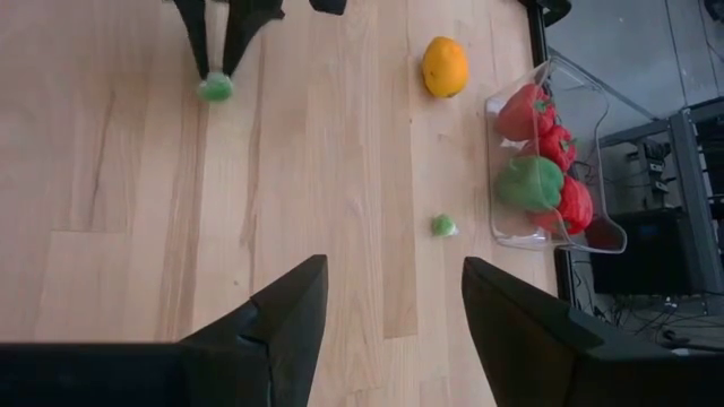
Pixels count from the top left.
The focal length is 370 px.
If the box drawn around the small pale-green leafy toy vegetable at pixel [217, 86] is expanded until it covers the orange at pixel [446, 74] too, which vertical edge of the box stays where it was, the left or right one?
left
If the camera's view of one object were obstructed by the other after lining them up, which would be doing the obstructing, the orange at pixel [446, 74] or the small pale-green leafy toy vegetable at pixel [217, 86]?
the small pale-green leafy toy vegetable
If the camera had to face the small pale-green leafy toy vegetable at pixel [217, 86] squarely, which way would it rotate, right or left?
left
